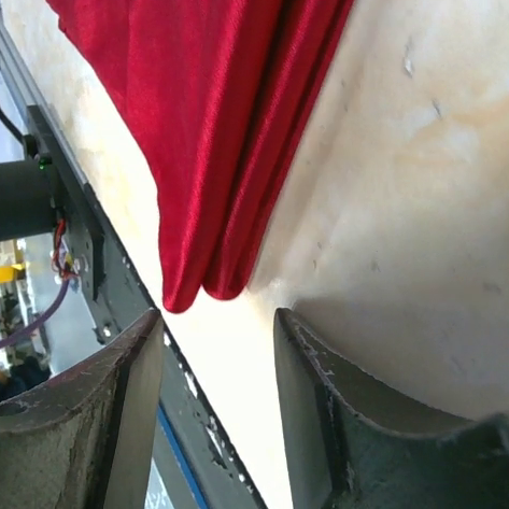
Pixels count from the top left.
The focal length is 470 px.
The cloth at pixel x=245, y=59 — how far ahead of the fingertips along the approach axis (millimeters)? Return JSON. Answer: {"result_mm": 23}
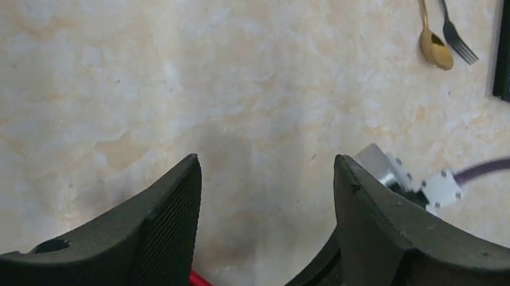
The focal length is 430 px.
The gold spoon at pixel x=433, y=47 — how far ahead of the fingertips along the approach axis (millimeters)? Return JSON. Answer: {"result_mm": 306}
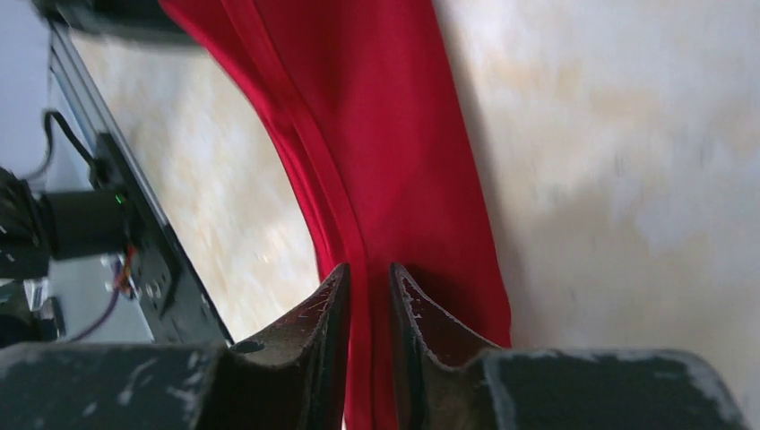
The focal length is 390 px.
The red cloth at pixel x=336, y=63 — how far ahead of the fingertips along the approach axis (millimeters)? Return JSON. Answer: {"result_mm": 77}
